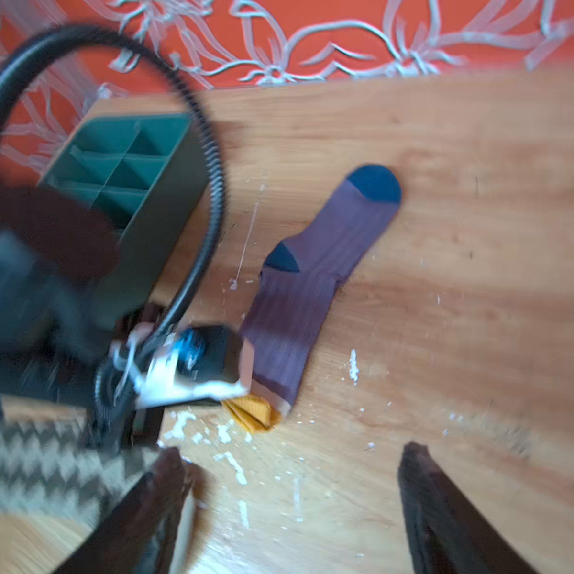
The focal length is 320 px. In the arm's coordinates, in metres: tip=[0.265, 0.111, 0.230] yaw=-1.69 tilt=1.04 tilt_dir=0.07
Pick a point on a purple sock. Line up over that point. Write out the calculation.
Purple sock: pixel (306, 298)
Spot straight below the gripper: (368, 475)
Offset right in the picture ≈ -0.046 m
Offset up in the picture ≈ 0.161 m
Picture right, in the arm's axes = (cos(yaw), sin(yaw)) = (cos(-1.69), sin(-1.69)) = (-0.119, -0.993)
Picture up, in the arm's axes = (-sin(yaw), cos(yaw)) = (0.993, -0.119)
Move = offset right · picture right + offset up · picture up = -0.046 · (-0.119, -0.993) + 0.161 · (0.993, -0.119) = (0.165, 0.027) m
New position = tip + move = (0.265, 0.111) + (0.165, 0.027) = (0.430, 0.138) m
Distance to move = √(0.165² + 0.027²) = 0.167 m
Lined up before moving (within 0.02 m)? 0.167 ≥ 0.02, so no
